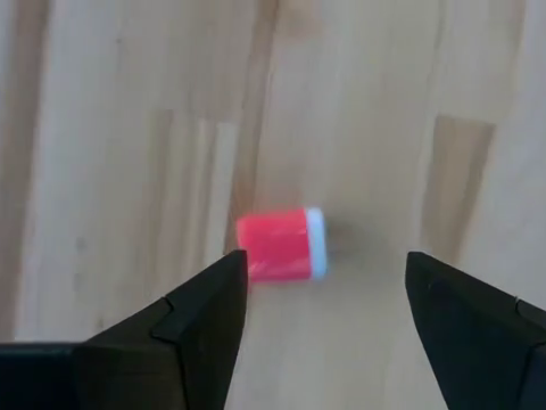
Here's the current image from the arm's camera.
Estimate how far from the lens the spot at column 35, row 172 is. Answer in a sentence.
I'd say 17.1 cm.
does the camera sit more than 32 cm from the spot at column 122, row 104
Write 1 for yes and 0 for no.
0
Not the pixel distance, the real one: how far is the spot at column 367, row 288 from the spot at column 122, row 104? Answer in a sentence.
It's about 14.7 cm.
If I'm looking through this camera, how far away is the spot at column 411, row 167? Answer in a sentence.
It's about 18.1 cm away.
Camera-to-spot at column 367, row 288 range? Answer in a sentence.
It's 18.3 cm away.
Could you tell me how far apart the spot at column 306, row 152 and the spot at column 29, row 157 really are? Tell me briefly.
Roughly 12.7 cm in a straight line.
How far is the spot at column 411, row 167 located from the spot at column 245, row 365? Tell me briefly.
Close to 12.8 cm.
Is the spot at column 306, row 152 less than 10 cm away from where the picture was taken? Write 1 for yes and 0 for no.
0
